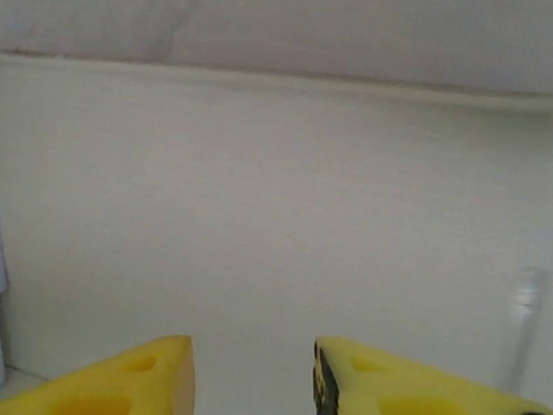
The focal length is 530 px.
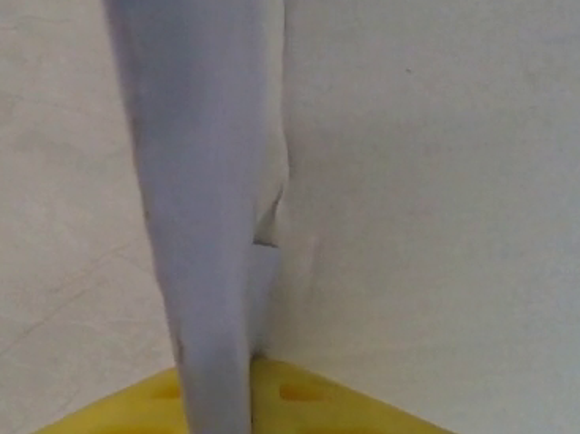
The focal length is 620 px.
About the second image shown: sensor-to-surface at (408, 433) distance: 7.3 cm
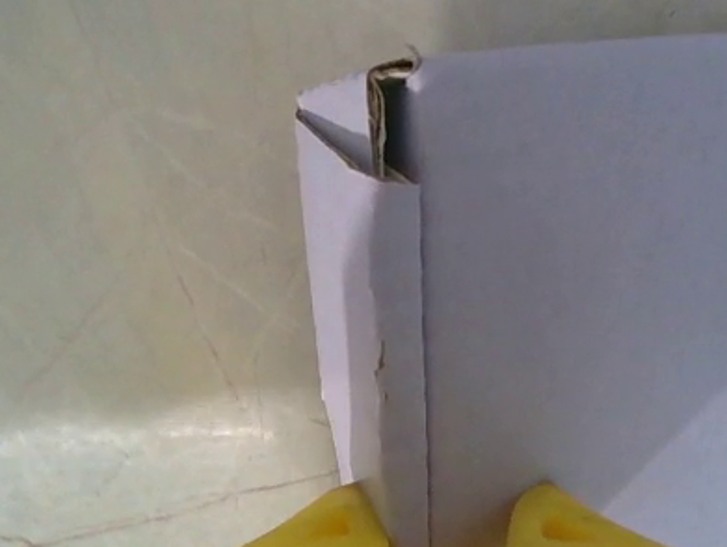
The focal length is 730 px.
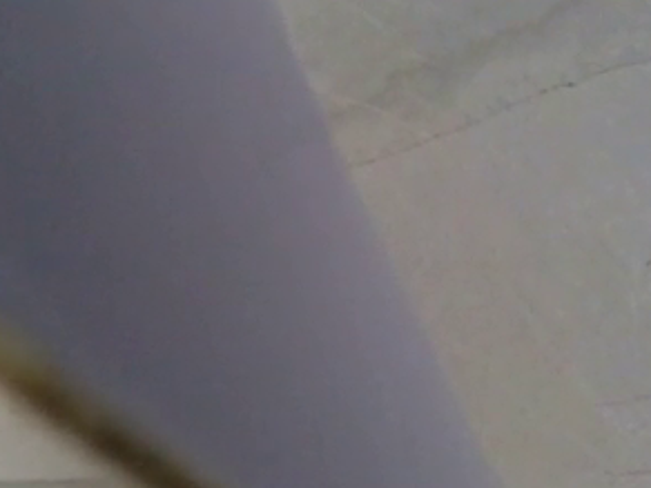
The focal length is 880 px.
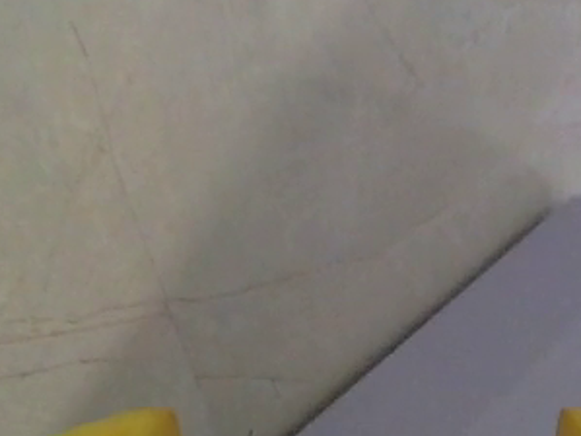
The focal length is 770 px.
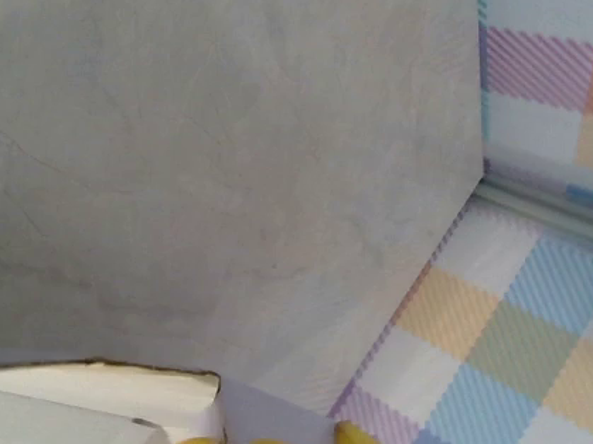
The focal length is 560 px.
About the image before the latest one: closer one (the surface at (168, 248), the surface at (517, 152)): The surface at (168, 248)
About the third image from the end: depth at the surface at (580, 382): 20.8 cm
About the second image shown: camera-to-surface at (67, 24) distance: 26.0 cm
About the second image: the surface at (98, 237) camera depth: 24.9 cm
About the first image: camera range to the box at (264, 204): 15.2 cm
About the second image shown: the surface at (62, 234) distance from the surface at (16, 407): 6.6 cm
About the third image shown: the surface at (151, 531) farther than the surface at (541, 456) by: 2.5 cm
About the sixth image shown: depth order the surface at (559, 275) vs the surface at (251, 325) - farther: The surface at (559, 275)
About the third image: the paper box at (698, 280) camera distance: 8.8 cm
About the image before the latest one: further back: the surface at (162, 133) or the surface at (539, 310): The surface at (539, 310)
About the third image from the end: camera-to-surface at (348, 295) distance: 21.4 cm
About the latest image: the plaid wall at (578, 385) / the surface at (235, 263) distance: 46.7 cm
